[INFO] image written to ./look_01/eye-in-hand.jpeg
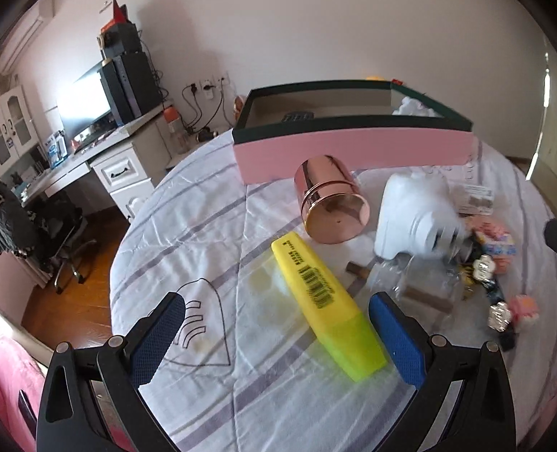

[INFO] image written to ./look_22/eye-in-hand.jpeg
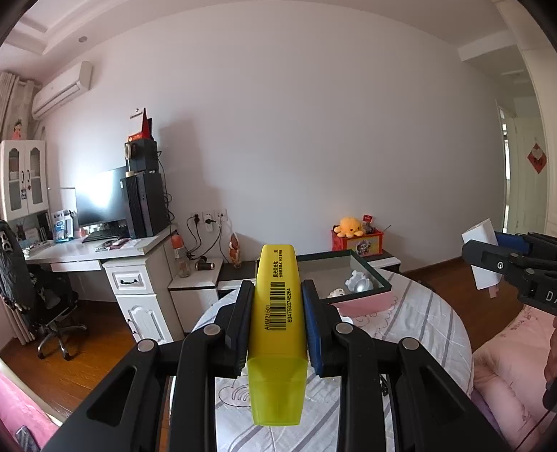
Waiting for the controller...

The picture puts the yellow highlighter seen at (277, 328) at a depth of 3 in.
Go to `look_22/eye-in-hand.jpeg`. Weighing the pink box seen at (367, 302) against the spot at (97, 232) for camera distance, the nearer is the pink box seen at (367, 302).
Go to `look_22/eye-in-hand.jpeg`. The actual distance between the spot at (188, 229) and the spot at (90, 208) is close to 32 in.
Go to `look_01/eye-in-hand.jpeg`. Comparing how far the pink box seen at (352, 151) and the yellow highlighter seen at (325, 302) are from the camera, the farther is the pink box.
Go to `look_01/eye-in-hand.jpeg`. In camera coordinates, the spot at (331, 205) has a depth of 5 in.
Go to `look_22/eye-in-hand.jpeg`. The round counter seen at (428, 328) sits 12 in from the camera.
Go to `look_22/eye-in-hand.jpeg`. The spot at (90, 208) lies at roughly 47 in from the camera.
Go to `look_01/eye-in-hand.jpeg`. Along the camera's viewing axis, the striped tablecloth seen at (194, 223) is 7 in out.
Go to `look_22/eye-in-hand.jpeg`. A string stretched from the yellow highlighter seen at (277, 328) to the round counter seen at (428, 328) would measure 16 in.
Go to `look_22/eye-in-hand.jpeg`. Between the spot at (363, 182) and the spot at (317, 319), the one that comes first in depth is the spot at (317, 319).
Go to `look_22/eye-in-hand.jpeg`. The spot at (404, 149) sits 60 in from the camera.
